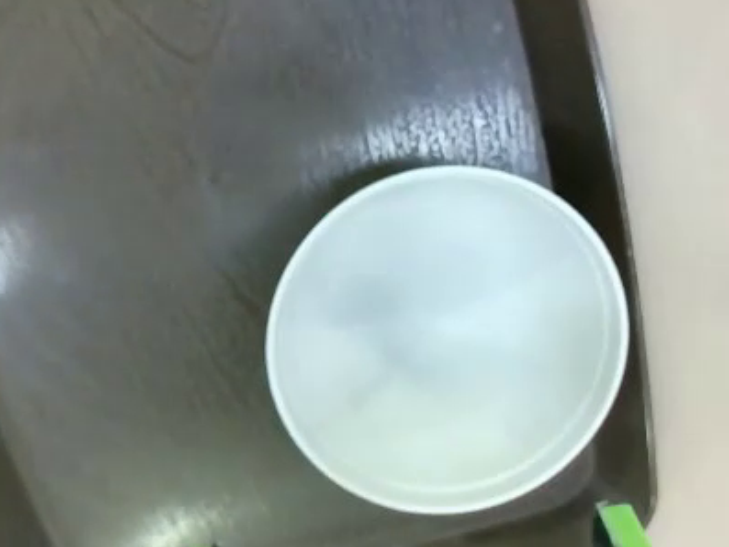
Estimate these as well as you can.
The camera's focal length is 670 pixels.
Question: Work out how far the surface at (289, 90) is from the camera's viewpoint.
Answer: around 8.9 inches

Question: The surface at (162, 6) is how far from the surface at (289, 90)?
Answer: around 2.1 inches

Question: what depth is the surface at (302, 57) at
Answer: around 8.8 inches

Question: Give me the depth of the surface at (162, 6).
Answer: around 8.4 inches

